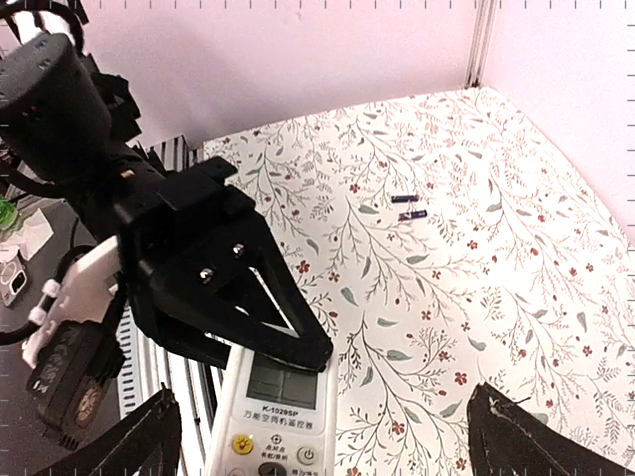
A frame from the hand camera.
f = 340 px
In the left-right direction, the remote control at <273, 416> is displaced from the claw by 1.9 cm left.
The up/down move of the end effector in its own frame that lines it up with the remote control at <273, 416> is 2.7 cm down.
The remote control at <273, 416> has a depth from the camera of 11.8 cm.
